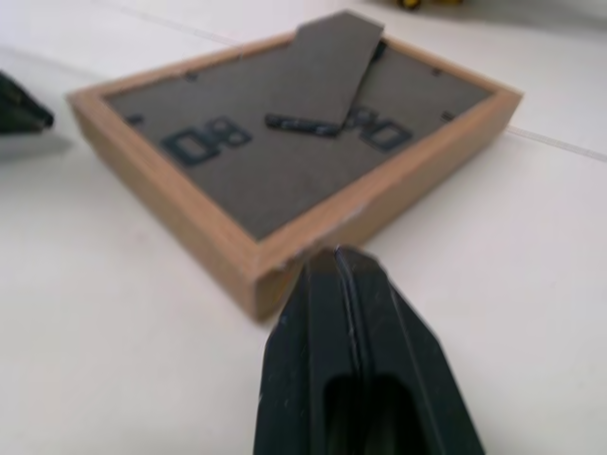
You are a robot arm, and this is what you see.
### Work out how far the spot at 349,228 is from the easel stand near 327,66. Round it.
Approximately 4 inches

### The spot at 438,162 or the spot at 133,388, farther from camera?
The spot at 438,162

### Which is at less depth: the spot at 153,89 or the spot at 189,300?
The spot at 189,300

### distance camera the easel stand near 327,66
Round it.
Approximately 7 inches

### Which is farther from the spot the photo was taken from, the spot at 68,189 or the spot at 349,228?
The spot at 68,189

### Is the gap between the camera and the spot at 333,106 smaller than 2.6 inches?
No

